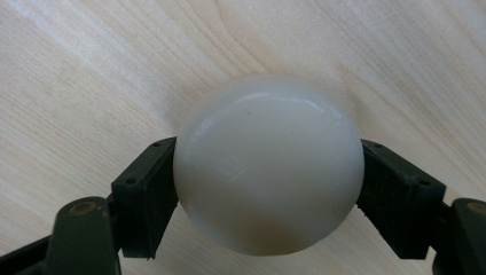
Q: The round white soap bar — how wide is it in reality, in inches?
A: 2.4 inches
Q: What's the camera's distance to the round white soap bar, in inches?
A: 2.9 inches
